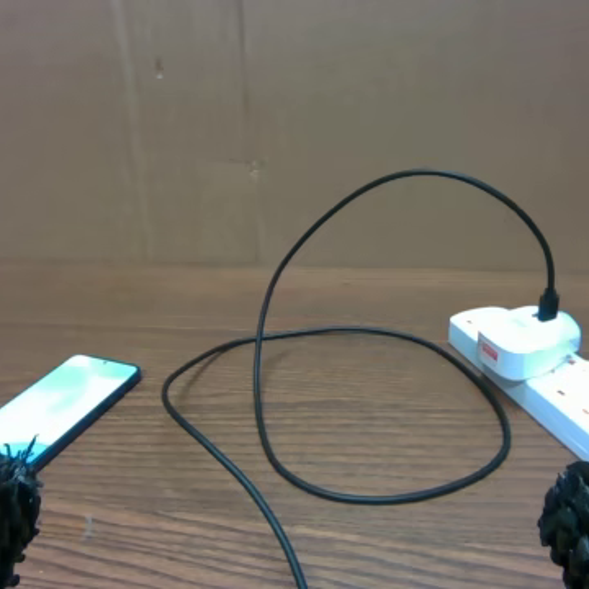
Q1. How far forward along the approach axis does the phone at (x=62, y=403) sit relative to the gripper's fingertips?
A: 17 cm B: 26 cm
A1. B

Q2. Please say if the phone at (x=62, y=403) is on the left or right of the tool.
A: right B: left
A2. B

